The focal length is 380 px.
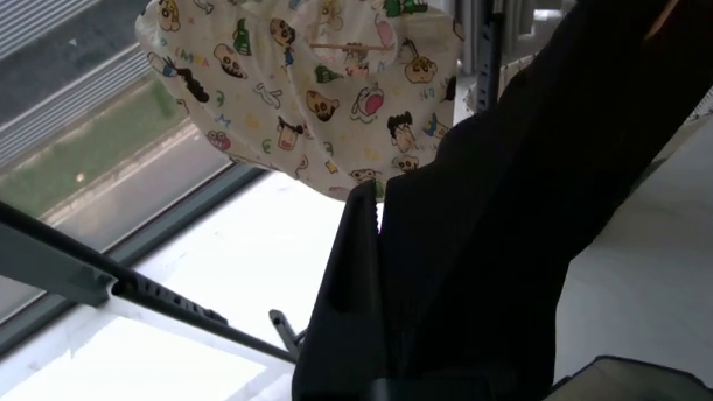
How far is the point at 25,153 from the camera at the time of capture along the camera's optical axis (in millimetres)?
1144

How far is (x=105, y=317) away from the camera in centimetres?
137.1

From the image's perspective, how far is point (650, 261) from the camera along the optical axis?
1.075 meters

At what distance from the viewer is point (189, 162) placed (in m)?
1.476

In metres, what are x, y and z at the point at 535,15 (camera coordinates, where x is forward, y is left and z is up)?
(1.649, -0.764, 0.793)

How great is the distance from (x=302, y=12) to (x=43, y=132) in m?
1.143

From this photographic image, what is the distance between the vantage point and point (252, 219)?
1466mm

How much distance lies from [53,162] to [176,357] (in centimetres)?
75.3

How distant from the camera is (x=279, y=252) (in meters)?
1.361

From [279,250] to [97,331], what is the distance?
0.727 metres

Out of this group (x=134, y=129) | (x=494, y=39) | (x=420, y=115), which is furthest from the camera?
(x=134, y=129)

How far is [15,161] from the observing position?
1146 millimetres

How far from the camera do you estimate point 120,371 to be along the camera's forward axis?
123.7cm

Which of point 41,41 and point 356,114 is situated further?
point 41,41

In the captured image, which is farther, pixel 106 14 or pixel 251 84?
pixel 106 14

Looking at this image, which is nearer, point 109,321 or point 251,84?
point 251,84

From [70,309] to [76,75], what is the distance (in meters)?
0.906

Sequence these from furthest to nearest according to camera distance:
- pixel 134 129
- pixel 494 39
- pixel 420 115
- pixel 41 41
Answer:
pixel 134 129
pixel 41 41
pixel 494 39
pixel 420 115

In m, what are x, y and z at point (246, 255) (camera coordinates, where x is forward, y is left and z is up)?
(1.383, 0.402, -0.204)

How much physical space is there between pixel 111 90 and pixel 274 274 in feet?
2.569

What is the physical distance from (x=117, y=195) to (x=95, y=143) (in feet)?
0.776

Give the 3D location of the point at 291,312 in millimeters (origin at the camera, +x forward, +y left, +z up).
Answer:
(1229, 213, -366)

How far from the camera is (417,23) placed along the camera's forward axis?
0.396m
